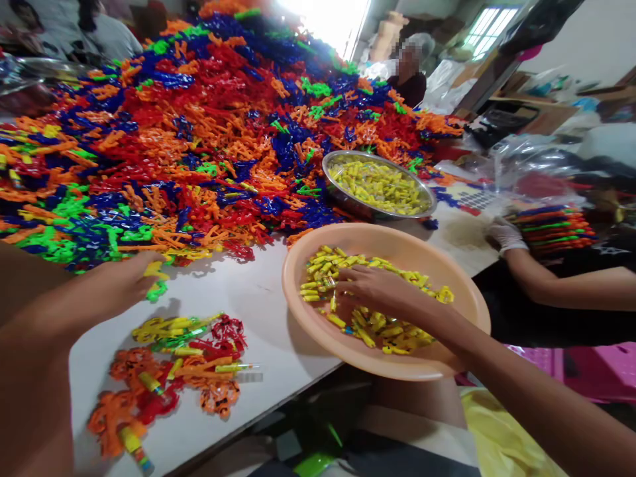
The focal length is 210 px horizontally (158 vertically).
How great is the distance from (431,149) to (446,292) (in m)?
1.078

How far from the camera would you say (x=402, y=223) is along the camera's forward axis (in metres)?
0.708

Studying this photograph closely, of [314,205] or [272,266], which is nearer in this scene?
[272,266]

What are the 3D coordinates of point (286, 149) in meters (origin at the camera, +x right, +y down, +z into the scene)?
(-0.103, -0.375, 0.657)

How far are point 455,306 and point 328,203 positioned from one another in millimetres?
435

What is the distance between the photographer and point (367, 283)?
1.120ft

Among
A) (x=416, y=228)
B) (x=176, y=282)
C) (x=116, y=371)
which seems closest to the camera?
(x=116, y=371)

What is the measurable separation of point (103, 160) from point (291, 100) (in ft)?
2.044

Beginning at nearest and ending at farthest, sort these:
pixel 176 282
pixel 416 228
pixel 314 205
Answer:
pixel 176 282, pixel 314 205, pixel 416 228

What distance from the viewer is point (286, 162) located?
660 millimetres

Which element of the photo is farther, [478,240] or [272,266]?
[478,240]

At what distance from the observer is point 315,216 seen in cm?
55.3

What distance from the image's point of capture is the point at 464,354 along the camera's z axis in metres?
0.272

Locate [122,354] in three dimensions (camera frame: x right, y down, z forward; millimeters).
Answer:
(-302, 238, 288)

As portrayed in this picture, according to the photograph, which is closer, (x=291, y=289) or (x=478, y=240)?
(x=291, y=289)

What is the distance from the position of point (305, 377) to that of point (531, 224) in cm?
79.3

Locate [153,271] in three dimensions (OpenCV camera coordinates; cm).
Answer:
(-25.7, 6.8, 29.9)

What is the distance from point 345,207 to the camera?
0.624 metres

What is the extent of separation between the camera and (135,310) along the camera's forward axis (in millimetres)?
338

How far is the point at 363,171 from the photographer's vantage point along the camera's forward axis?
0.703 m

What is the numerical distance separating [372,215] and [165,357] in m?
0.618

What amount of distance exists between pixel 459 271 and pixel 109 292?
0.567m

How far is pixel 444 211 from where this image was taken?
0.853m
